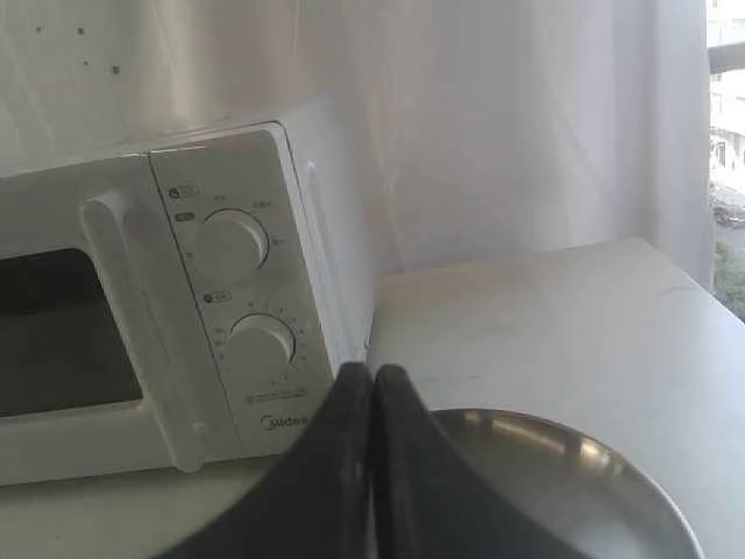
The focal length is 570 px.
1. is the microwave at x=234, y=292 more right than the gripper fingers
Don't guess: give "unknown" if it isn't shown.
Nope
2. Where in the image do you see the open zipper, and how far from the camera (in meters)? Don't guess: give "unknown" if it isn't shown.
unknown
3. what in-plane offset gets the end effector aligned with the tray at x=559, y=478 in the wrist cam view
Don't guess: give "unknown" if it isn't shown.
Aligning the claw with the tray at x=559, y=478 in the end effector's frame takes 0.127 m right and 0.198 m down.
